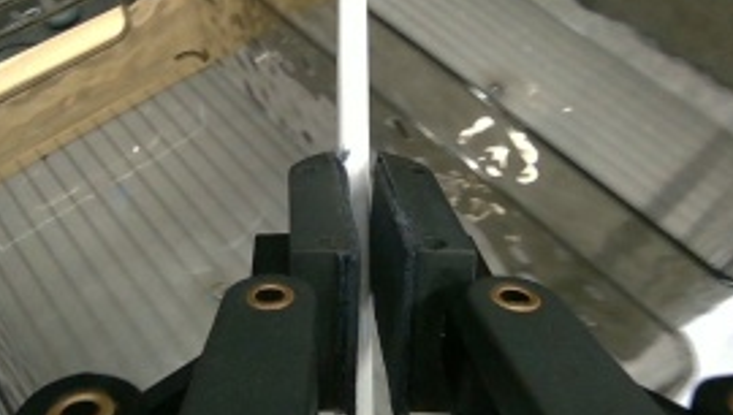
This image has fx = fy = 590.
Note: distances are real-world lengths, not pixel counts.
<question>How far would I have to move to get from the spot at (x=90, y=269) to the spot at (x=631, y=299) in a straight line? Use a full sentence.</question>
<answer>The straight-line distance between the spot at (x=90, y=269) and the spot at (x=631, y=299) is 8.4in.</answer>
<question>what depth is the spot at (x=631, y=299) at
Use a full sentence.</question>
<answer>The camera depth at the spot at (x=631, y=299) is 8.9in.</answer>
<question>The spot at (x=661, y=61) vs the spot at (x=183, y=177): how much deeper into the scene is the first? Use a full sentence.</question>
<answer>Seen from the camera, the spot at (x=661, y=61) lies further off than the spot at (x=183, y=177) by about 2.6in.</answer>
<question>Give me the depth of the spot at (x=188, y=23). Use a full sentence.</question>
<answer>Relative to the camera, the spot at (x=188, y=23) sits at a depth of 11.3in.</answer>
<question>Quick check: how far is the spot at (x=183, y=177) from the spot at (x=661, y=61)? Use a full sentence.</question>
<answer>The distance from the spot at (x=183, y=177) to the spot at (x=661, y=61) is 10.5in.</answer>
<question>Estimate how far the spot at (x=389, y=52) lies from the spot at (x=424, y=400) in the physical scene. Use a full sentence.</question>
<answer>Between the spot at (x=424, y=400) and the spot at (x=389, y=52), the distance is 7.2in.</answer>
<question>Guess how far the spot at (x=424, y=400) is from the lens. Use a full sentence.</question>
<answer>The depth of the spot at (x=424, y=400) is 3.3in.</answer>
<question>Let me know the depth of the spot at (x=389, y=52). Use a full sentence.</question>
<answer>Seen from the camera, the spot at (x=389, y=52) lies at a depth of 9.5in.</answer>
